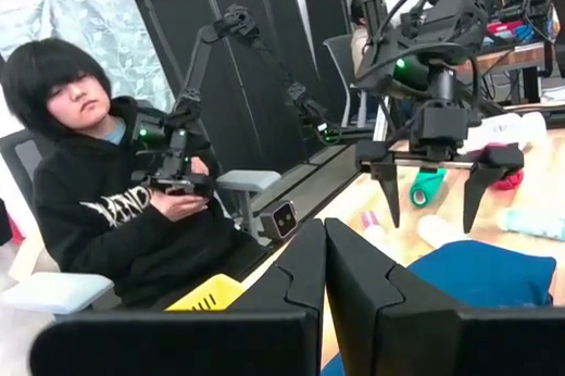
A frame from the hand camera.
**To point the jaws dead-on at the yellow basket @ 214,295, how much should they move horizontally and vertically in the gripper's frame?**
Left by 9.7 centimeters, down by 19.1 centimeters.

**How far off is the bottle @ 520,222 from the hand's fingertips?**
Roughly 40.2 centimeters.

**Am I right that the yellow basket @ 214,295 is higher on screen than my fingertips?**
No.

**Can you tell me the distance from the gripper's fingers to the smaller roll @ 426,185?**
Roughly 44.3 centimeters.

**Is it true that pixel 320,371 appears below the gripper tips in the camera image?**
Yes.

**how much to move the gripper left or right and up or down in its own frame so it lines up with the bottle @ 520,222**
Right by 25.7 centimeters, down by 13.9 centimeters.

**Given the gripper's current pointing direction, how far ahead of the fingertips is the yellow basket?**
Roughly 21.1 centimeters.

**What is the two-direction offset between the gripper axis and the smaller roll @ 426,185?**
Right by 17.9 centimeters, down by 13.4 centimeters.

